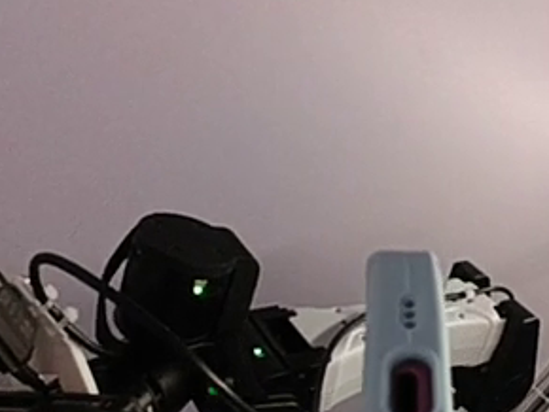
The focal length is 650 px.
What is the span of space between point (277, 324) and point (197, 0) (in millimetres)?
413

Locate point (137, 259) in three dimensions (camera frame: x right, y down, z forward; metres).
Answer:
(-0.072, 0.027, 0.331)

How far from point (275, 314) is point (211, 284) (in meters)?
0.101

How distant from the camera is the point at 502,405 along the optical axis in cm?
52.3

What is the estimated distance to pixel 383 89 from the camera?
72.2cm

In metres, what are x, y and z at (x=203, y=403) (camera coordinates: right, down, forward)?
(-0.045, 0.117, 0.375)

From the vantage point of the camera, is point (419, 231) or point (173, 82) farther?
point (419, 231)

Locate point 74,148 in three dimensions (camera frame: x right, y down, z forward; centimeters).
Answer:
(-22.3, -6.7, 70.1)

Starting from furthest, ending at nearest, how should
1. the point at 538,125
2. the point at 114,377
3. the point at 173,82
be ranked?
1. the point at 538,125
2. the point at 173,82
3. the point at 114,377

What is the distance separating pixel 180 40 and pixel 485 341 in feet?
1.471

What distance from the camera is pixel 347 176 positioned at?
28.92 inches

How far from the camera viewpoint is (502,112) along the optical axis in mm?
739

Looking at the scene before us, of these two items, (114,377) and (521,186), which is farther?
(521,186)

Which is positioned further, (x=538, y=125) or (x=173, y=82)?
(x=538, y=125)

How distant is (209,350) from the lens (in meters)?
0.360

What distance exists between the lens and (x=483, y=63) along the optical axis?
2.388ft

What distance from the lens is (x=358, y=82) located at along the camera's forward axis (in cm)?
71.9

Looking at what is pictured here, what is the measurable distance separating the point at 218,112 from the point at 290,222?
14.9 centimetres

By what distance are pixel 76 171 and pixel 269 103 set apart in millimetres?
227

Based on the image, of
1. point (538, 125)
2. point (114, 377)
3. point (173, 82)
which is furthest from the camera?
point (538, 125)

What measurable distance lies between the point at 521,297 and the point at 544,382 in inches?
5.30

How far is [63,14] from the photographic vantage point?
2.220 feet

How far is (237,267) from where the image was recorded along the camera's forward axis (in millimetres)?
347
